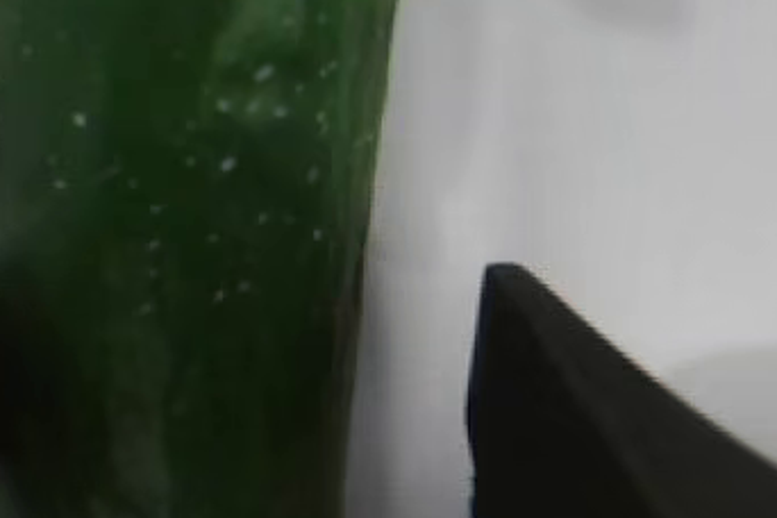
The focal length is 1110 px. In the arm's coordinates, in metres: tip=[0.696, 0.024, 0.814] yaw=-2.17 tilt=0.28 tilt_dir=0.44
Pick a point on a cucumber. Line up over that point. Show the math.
Cucumber: pixel (189, 130)
Spot straight below the gripper: (216, 345)
Offset right in the image ≈ 0.000 m
Offset up in the image ≈ 0.028 m
Image right, in the arm's axes = (cos(yaw), sin(yaw)) = (cos(-2.17), sin(-2.17)) = (-0.564, -0.826)
Image up, in the arm's axes = (-sin(yaw), cos(yaw)) = (0.826, -0.564)
Move = offset right · image right + offset up · image up = 0.000 · (-0.564, -0.826) + 0.028 · (0.826, -0.564) = (0.023, -0.016) m
Target = tip + move = (0.696, 0.024) + (0.023, -0.016) = (0.719, 0.008) m
Distance to move = √(0.023² + (-0.016)²) = 0.028 m
Lined up before moving (within 0.02 m)? 0.028 ≥ 0.02, so no
